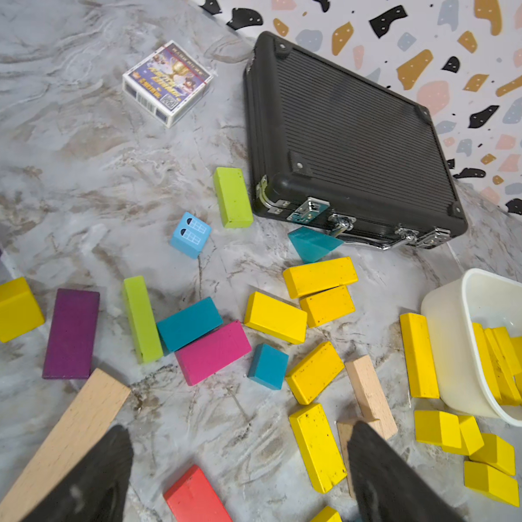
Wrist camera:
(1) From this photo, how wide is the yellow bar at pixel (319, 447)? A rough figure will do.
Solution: 3 cm
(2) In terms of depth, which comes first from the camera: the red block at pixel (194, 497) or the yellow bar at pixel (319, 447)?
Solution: the red block
